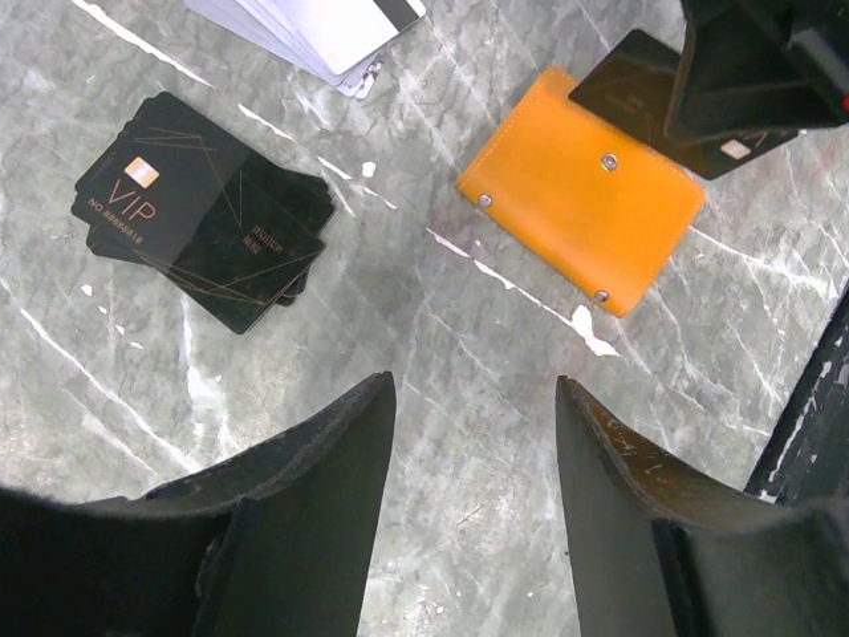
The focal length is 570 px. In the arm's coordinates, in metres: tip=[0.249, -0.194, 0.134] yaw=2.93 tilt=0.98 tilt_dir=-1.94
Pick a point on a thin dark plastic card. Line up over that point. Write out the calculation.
Thin dark plastic card: at (640, 82)
Where the gripper would land: (425, 376)
Error right in the image: about 0.079 m
Error up in the image: about 0.122 m
Image right, in the arm's axes = (cos(yaw), sin(yaw)) = (cos(2.93), sin(2.93)) = (-0.978, 0.210)
Image up, in the arm's axes = (-sin(yaw), cos(yaw)) = (-0.210, -0.978)
Move = error right * image right + error up * image up = 0.079 * (-0.978, 0.210) + 0.122 * (-0.210, -0.978) = (-0.103, -0.103) m
Goal = tip + move = (0.249, -0.194) + (-0.103, -0.103) = (0.146, -0.297) m
Length of the move = sqrt((-0.103)^2 + (-0.103)^2) = 0.146 m
Lined up before moving (within 0.02 m)? 0.146 >= 0.02, so no
